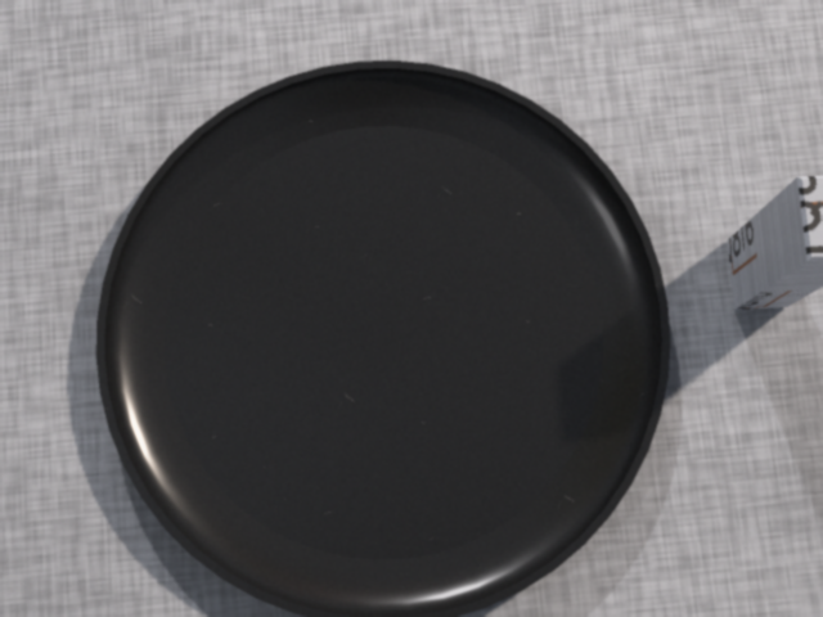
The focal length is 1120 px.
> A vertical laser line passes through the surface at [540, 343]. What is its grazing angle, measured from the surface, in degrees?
90 degrees
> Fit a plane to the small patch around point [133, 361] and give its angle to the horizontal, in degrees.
22 degrees
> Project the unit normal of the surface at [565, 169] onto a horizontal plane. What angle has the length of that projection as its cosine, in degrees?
67 degrees
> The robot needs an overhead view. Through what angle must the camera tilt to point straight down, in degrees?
11 degrees
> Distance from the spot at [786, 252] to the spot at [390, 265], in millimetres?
101 millimetres
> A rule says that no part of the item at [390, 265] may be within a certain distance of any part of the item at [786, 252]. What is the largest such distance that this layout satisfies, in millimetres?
20 millimetres
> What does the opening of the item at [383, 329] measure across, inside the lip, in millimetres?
143 millimetres
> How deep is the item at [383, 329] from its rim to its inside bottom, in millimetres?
8 millimetres
